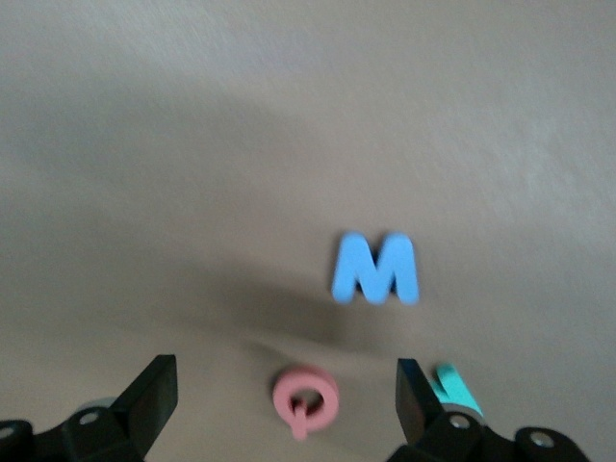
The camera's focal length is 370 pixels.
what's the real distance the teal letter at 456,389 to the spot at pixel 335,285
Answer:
78 millimetres
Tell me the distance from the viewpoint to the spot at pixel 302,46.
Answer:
152 millimetres
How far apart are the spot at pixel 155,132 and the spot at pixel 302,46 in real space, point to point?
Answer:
74 millimetres
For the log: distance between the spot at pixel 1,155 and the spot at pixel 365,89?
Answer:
169 millimetres
